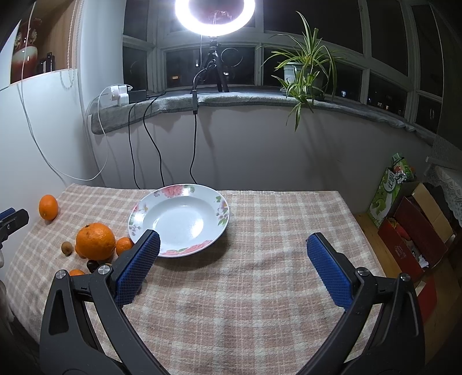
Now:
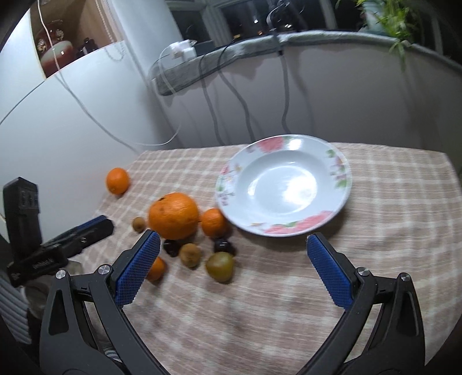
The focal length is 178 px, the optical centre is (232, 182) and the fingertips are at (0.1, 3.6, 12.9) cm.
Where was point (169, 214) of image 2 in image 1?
[93, 238]
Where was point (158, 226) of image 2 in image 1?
[85, 247]
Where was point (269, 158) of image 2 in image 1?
[170, 201]
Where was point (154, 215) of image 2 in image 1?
[81, 238]
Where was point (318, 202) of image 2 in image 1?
[204, 234]
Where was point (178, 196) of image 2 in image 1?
[100, 225]
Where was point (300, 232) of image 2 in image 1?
[187, 253]
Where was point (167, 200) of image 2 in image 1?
[91, 227]
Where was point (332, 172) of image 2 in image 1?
[218, 213]
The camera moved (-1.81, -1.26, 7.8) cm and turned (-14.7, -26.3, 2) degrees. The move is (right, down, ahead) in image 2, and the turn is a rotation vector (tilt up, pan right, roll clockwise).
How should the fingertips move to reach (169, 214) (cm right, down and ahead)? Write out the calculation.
Match in image 1: (93, 238)
Lens distortion: too large to triangulate
Estimated depth ~ 20.4 cm
Right of the camera ~ -7.6 cm
Down from the camera ~ 3.9 cm
From the fingertips = (right, down, depth) - fingertips = (-7.6, 3.9, 20.4) - (0.1, 3.6, 12.9) = (-7.7, 0.3, 7.5) cm
Between the fingers? no
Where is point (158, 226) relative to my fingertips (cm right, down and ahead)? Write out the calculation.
Match in image 1: (85, 247)
Lens distortion: too large to triangulate
Estimated depth ~ 20.4 cm
Right of the camera ~ -9.3 cm
Down from the camera ~ 5.6 cm
From the fingertips = (right, down, depth) - fingertips = (-9.3, 5.6, 20.4) - (0.1, 3.6, 12.9) = (-9.4, 2.0, 7.5) cm
Between the fingers? no
